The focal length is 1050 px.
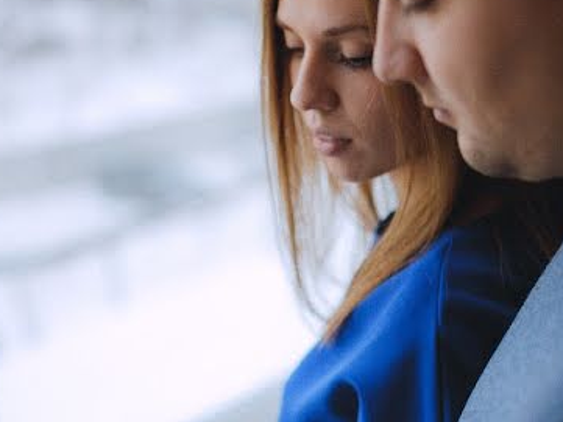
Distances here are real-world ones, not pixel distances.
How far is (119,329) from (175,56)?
437 millimetres

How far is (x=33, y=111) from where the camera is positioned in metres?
1.49

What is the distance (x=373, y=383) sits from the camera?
0.89 m

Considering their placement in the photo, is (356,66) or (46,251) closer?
(356,66)

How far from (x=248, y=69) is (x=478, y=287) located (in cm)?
92

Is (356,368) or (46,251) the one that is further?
(46,251)

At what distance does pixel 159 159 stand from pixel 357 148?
727mm

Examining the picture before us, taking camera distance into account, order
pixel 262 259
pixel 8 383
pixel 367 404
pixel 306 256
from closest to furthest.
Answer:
pixel 367 404
pixel 306 256
pixel 8 383
pixel 262 259

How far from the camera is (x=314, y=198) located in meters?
1.23

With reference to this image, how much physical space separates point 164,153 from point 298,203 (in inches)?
20.3

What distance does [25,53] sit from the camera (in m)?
1.45

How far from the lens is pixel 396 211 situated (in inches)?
41.1

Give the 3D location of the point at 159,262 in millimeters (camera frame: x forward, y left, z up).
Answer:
(1733, 195, -85)

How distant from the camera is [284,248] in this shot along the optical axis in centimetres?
128

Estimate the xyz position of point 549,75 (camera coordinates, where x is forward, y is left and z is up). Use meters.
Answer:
(0.62, -0.16, 0.08)

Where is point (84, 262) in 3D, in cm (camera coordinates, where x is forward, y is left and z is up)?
(164, 30, -8)

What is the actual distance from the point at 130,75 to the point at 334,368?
78 centimetres

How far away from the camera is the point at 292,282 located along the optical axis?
49.5 inches

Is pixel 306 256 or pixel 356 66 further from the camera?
pixel 306 256

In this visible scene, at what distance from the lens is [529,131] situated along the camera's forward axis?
64 centimetres

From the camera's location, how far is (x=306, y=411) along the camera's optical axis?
0.96 metres

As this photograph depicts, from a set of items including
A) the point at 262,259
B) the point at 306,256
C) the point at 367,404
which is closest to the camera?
the point at 367,404

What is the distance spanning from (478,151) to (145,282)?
112 cm
